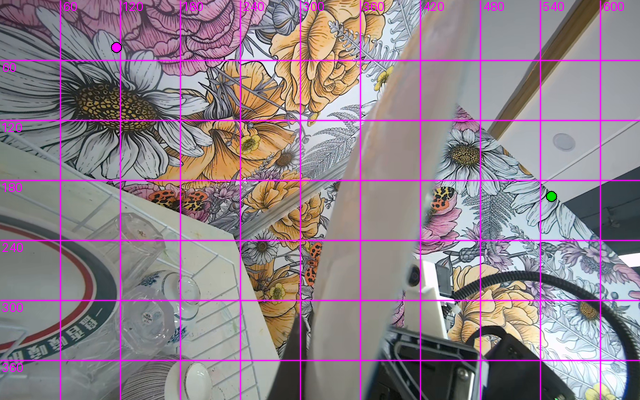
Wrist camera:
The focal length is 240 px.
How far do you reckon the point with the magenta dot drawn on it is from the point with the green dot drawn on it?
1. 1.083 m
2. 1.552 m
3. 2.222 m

1

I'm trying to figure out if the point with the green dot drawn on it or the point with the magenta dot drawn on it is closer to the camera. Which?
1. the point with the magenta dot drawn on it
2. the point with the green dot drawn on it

1

